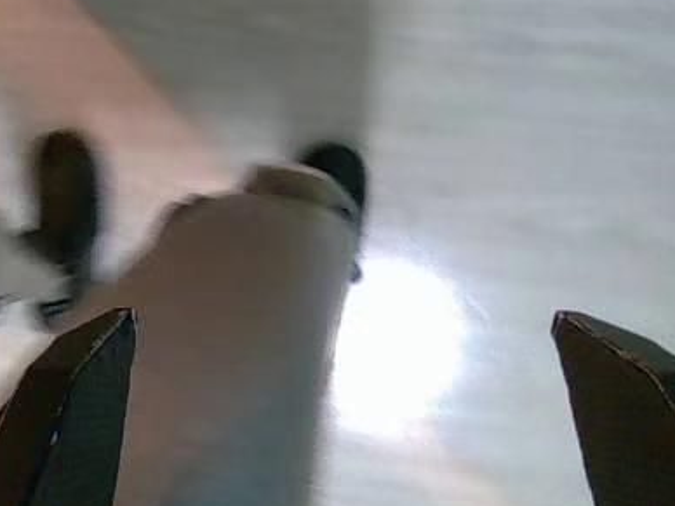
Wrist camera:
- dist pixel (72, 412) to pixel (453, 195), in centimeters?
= 46.9
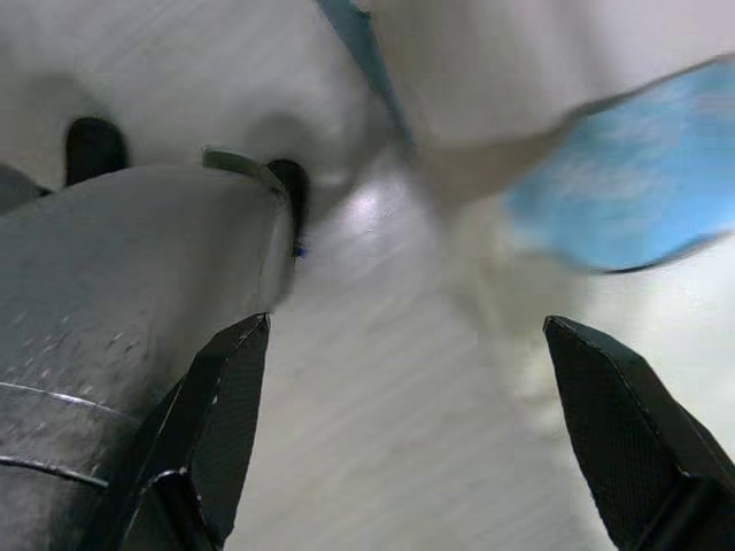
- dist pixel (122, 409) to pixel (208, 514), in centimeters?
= 3.0
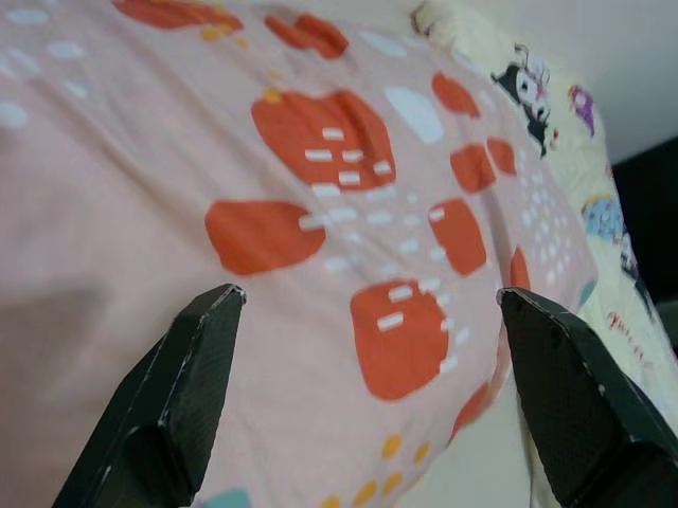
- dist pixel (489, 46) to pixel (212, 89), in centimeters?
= 79.3
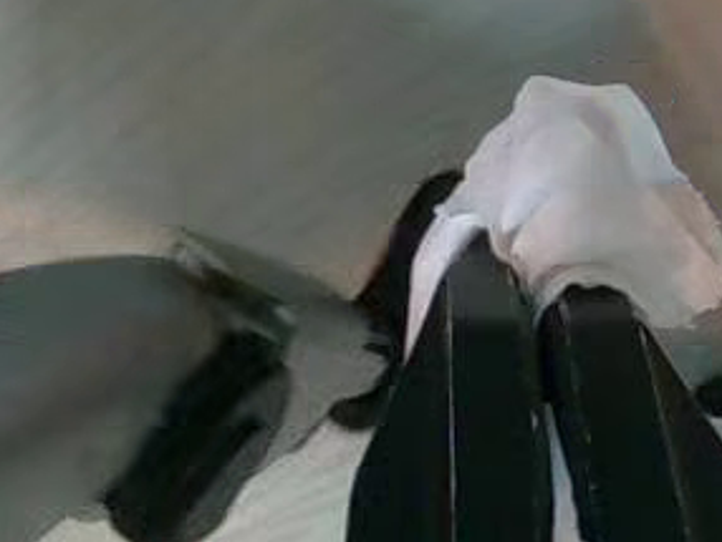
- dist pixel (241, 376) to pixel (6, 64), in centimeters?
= 51.8
